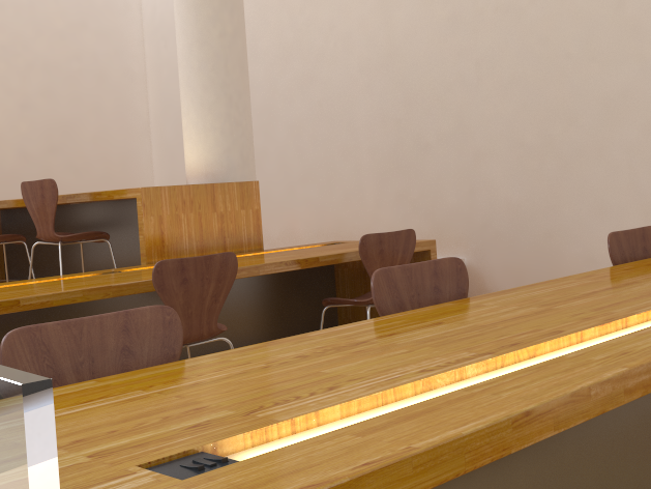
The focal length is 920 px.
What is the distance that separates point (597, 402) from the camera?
133 cm

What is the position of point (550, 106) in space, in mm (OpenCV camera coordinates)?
(1400, -862, 5693)

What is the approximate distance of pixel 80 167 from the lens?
830 cm

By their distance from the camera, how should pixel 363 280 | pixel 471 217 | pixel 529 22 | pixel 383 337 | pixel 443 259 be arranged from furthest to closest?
pixel 471 217 → pixel 529 22 → pixel 363 280 → pixel 443 259 → pixel 383 337

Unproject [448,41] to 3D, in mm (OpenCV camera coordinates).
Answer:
(839, -1379, 6195)

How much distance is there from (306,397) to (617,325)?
787 millimetres

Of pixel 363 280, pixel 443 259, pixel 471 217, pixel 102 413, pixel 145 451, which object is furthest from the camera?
pixel 471 217

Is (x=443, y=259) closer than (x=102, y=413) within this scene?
No

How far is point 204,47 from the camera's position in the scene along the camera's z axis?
5379 mm

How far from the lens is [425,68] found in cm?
636

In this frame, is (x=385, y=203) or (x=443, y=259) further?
(x=385, y=203)

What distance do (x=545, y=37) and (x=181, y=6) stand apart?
2252 mm

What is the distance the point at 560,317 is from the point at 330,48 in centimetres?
535

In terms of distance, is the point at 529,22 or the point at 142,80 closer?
the point at 529,22

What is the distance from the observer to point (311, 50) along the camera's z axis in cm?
715

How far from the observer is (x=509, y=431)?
1173 millimetres

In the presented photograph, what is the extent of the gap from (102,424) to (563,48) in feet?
16.0

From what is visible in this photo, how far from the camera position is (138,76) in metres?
8.73

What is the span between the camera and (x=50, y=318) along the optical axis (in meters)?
4.10

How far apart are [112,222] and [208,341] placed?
2752mm

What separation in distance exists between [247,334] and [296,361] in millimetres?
3271

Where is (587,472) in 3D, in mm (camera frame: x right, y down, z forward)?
(372, 323, 1325)

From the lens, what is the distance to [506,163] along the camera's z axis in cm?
596
